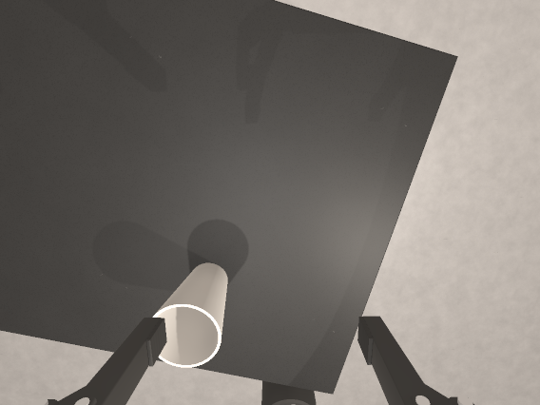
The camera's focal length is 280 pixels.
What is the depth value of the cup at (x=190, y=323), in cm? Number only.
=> 34.2
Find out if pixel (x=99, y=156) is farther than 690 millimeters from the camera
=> No.
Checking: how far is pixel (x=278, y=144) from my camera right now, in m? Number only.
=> 0.348
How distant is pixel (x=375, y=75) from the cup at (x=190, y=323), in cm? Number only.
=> 37.3
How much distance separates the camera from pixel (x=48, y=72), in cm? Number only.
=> 33.2
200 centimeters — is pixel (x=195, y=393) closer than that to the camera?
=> Yes.
